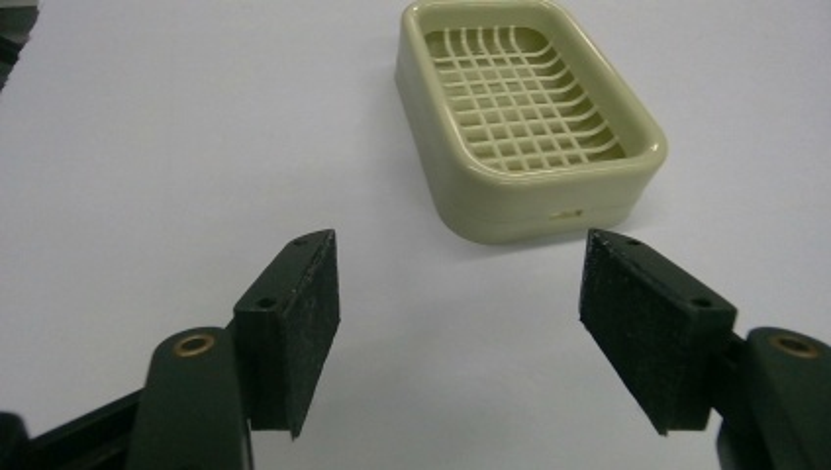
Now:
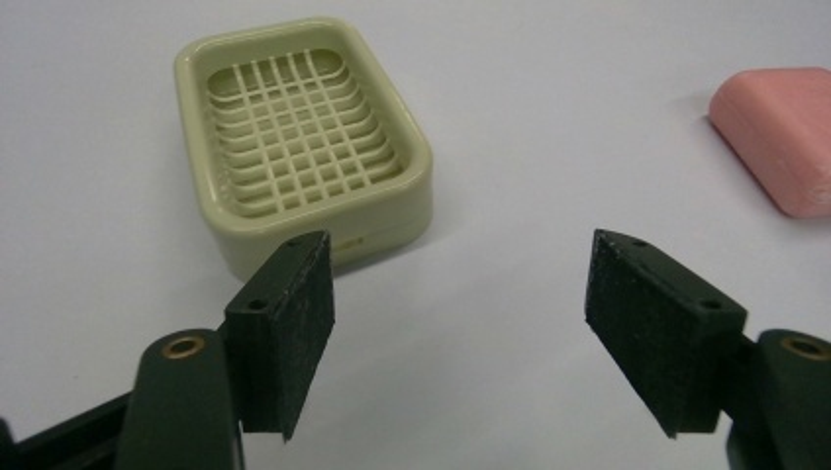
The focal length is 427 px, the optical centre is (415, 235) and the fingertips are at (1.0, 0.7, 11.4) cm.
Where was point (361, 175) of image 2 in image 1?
[577, 152]
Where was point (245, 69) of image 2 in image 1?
[453, 35]
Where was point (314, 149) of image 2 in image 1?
[529, 120]
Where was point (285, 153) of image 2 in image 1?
[501, 119]
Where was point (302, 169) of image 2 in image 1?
[520, 136]
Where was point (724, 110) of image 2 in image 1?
out of view
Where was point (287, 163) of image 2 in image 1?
[504, 128]
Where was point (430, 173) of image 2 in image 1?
[663, 159]
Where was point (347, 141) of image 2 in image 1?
[560, 118]
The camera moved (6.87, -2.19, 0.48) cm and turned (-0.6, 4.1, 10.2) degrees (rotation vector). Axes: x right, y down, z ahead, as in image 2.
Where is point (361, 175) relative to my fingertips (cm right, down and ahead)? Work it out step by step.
Match in image 1: (577, 152)
Lens distortion: small
Without the rotation = (577, 152) rotated by (0.6, -4.1, -10.2) degrees = (526, 125)
Disparity in x = 526 - 361 = 165 px
Pixels from centre = 526 - 415 = 111 px
Depth = (focal length * move right - pixels from centre * move ahead) / disparity = (427 * 6.87 - 111 * 0.48) / 165 = (2933.49 - 53.28) / 165 = 2880.21 / 165 = 17.5 cm
Right of the camera = (x - centre x) * depth / focal length = (361 - 415) * 17.5 / 427 = -2.2 cm
Down from the camera = (y - centre y) * depth / focal length = (175 - 235) * 17.5 / 427 = -2.5 cm
From the fingertips = (right, down, depth) - fingertips = (-2.2, -2.5, 17.5) - (1.0, 0.7, 11.4) = (-3.2, -3.2, 6.1) cm
Between the fingers? no
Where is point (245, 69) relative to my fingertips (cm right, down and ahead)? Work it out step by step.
Match in image 1: (453, 35)
Lens distortion: small
Without the rotation = (453, 35) rotated by (0.6, -4.1, -10.2) degrees = (386, 29)
Disparity in x = 386 - 245 = 141 px
Pixels from centre = 386 - 415 = -29 px
Depth = (focal length * move right - pixels from centre * move ahead) / disparity = (427 * 6.87 - (-29) * 0.48) / 141 = (2933.49 - (-13.92)) / 141 = 2947.41 / 141 = 20.9 cm
Right of the camera = (x - centre x) * depth / focal length = (245 - 415) * 20.9 / 427 = -8.3 cm
Down from the camera = (y - centre y) * depth / focal length = (69 - 235) * 20.9 / 427 = -8.1 cm
From the fingertips = (right, down, depth) - fingertips = (-8.3, -8.1, 20.9) - (1.0, 0.7, 11.4) = (-9.3, -8.8, 9.5) cm
Between the fingers? no
